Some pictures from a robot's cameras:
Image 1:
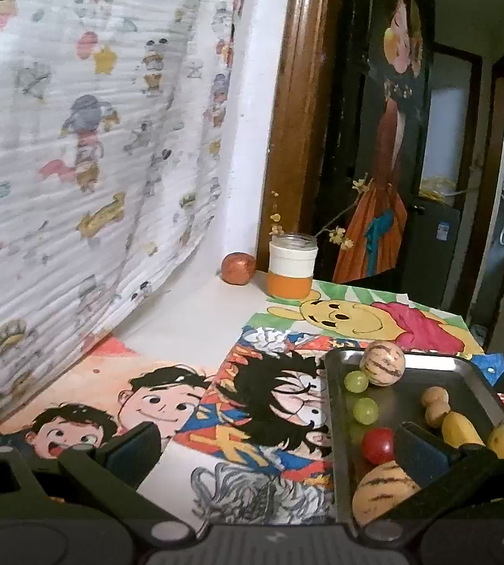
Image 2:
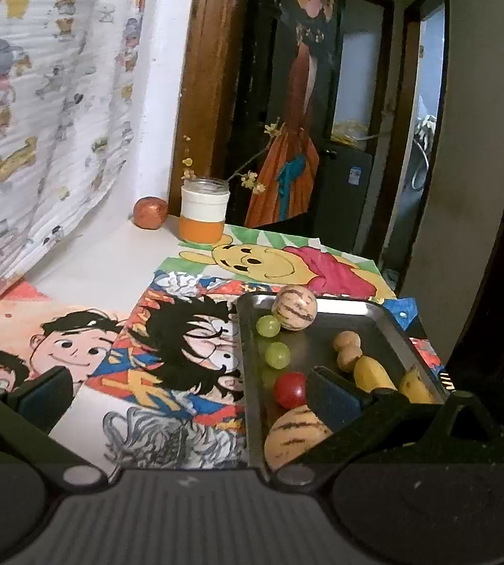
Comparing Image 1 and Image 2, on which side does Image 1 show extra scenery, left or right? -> Left.
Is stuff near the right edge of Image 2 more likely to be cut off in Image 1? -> Yes.
